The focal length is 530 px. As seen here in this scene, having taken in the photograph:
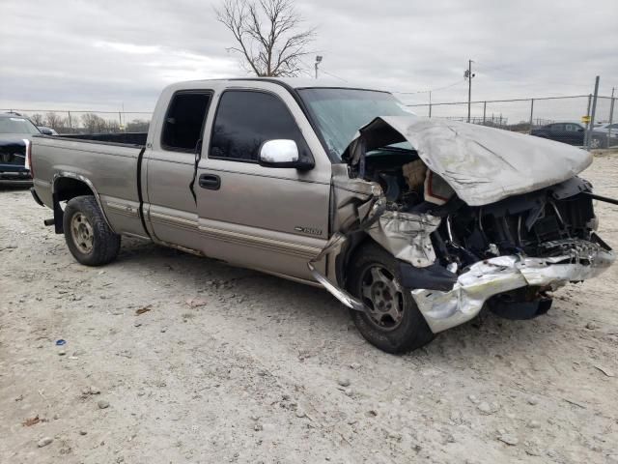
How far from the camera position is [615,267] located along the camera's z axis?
17.1 ft

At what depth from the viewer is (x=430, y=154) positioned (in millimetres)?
3297

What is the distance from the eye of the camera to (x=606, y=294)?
4.62m

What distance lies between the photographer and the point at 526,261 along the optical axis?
3.23m

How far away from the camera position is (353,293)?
381cm

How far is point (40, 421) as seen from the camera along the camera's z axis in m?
2.98

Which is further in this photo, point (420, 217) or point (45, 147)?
point (45, 147)

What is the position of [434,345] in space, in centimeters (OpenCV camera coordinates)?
(89, 81, 379)

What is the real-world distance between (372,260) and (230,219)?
132cm

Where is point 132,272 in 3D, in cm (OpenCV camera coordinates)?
(-189, 43, 570)

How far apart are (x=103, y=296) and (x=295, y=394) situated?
2.57 m

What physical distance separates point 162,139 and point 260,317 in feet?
6.38

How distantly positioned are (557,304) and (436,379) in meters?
1.75

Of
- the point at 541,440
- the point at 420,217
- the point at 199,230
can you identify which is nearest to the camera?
the point at 541,440

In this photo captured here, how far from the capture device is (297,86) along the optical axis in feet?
13.8

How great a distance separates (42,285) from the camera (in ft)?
17.4

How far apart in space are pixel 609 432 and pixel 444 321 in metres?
1.00

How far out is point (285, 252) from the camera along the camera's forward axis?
13.2 feet

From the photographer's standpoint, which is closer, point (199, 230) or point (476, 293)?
point (476, 293)

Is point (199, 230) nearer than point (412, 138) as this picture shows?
No

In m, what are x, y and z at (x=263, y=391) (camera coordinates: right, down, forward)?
(-0.28, 0.98, 3.25)

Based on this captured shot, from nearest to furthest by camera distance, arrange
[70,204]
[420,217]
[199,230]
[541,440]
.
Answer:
[541,440]
[420,217]
[199,230]
[70,204]

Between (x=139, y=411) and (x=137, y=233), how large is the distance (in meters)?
2.66
